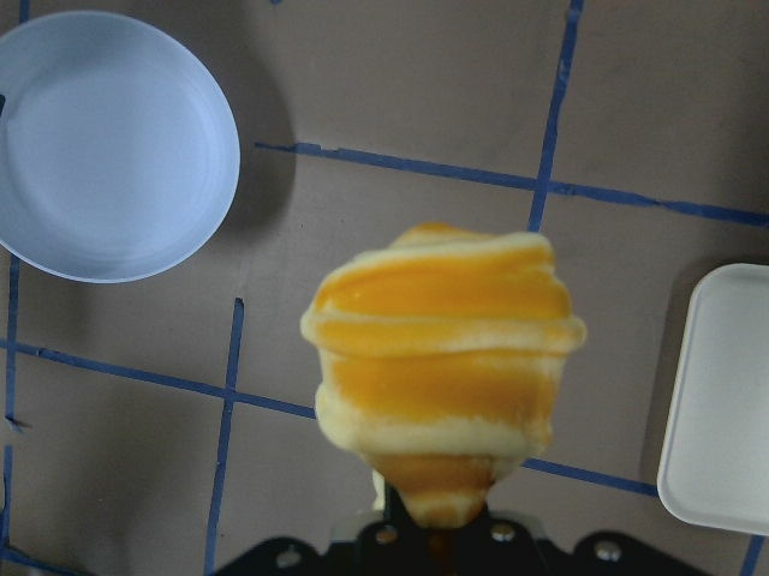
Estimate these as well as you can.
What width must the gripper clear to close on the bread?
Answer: Approx. 6.4 centimetres
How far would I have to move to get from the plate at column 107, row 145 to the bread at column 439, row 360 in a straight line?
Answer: Approx. 49.6 centimetres
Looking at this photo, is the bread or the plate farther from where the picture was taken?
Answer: The plate
